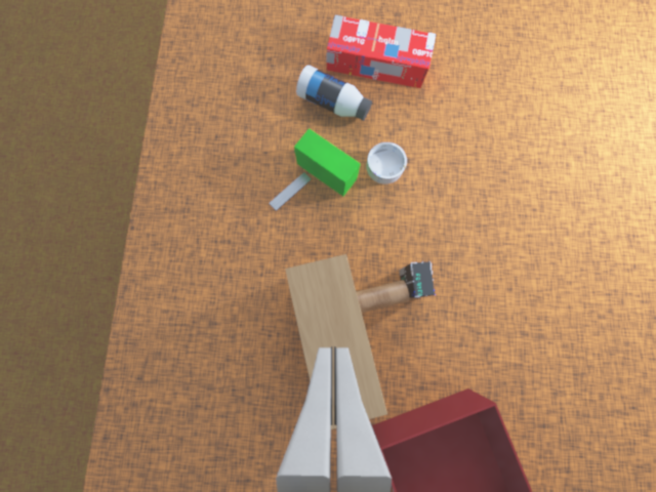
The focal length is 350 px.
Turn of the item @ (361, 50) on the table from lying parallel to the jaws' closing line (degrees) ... 12
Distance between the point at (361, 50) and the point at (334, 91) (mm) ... 75
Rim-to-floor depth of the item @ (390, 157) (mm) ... 17
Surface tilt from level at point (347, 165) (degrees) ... 0
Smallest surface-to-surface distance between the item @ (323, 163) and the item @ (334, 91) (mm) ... 58
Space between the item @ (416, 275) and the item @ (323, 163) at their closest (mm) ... 132
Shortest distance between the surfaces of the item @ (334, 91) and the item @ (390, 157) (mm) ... 45
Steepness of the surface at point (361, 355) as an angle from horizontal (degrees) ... 0
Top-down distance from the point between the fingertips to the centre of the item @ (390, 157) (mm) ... 249
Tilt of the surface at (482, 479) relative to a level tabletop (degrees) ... 0
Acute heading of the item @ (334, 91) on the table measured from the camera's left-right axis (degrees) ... 27
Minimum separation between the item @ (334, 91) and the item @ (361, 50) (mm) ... 25
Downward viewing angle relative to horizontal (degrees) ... 79
